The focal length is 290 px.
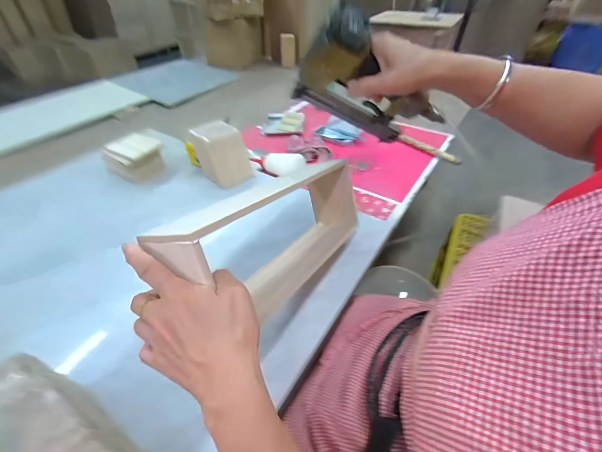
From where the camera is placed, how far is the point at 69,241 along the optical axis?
1.822 ft

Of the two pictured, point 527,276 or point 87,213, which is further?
point 87,213

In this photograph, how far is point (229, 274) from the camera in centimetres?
28.2

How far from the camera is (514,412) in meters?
0.16

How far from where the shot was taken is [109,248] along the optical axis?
55.6 cm

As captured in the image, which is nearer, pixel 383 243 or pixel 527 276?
pixel 527 276

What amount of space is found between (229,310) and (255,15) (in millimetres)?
1494

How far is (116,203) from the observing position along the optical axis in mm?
623

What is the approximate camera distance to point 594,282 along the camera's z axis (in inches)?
6.55

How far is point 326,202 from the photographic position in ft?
1.82

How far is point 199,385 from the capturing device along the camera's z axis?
0.721ft

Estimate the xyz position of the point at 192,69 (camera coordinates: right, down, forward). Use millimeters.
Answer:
(-459, -662, 1233)

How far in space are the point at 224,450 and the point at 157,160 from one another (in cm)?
64.7

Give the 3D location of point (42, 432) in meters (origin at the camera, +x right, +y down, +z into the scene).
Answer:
(-0.223, 0.178, 0.251)

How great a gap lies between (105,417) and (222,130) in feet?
1.79

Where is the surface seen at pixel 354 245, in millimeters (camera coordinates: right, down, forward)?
(102, 38, 554)

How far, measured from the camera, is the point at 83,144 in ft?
3.15

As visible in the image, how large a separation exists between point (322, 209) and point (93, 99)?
1.15 metres

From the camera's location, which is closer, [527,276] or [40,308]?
[527,276]

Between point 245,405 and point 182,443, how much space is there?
0.674 ft

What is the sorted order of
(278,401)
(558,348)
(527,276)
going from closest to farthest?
1. (558,348)
2. (527,276)
3. (278,401)

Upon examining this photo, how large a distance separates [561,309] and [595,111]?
0.30 m

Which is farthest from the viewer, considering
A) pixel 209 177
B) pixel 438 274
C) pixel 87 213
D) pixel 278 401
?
pixel 438 274
